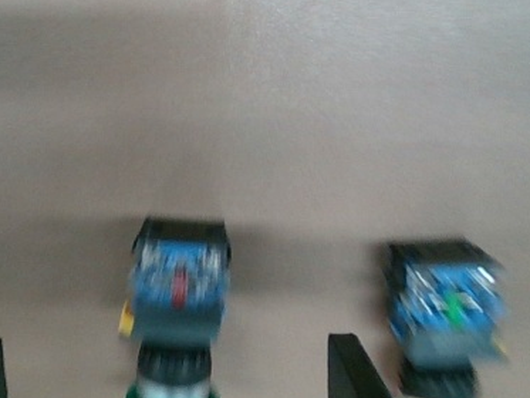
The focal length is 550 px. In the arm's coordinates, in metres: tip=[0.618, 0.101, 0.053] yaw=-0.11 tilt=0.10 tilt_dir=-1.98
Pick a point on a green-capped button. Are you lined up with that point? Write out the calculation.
Green-capped button: at (181, 277)
Where the gripper would land: (172, 298)
Error right in the picture ≈ 0.002 m
Error up in the picture ≈ 0.007 m
Picture right, in the arm's axes = (cos(yaw), sin(yaw)) = (cos(-0.11), sin(-0.11)) = (0.994, -0.110)
Picture up, in the arm's axes = (-sin(yaw), cos(yaw)) = (0.110, 0.994)
Move = error right × picture right + error up × picture up = 0.002 × (0.994, -0.110) + 0.007 × (0.110, 0.994) = (0.003, 0.007) m
New position = tip + move = (0.618, 0.101) + (0.003, 0.007) = (0.621, 0.108) m
Length of the move = √(0.003² + 0.007²) = 0.008 m
Lined up (within 0.02 m)? 0.008 < 0.02, so yes
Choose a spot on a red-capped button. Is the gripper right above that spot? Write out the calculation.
Red-capped button: at (441, 320)
Where the gripper would land: (172, 298)
Error right in the picture ≈ 0.094 m
Error up in the picture ≈ -0.009 m
Picture right, in the arm's axes = (cos(yaw), sin(yaw)) = (cos(-0.11), sin(-0.11)) = (0.994, -0.110)
Picture up, in the arm's axes = (-sin(yaw), cos(yaw)) = (0.110, 0.994)
Move = error right × picture right + error up × picture up = 0.094 × (0.994, -0.110) + (-0.009) × (0.110, 0.994) = (0.092, -0.019) m
New position = tip + move = (0.618, 0.101) + (0.092, -0.019) = (0.710, 0.082) m
Length of the move = √(0.092² + (-0.019)²) = 0.094 m
Lined up (within 0.02 m)? 0.094 ≥ 0.02, so no
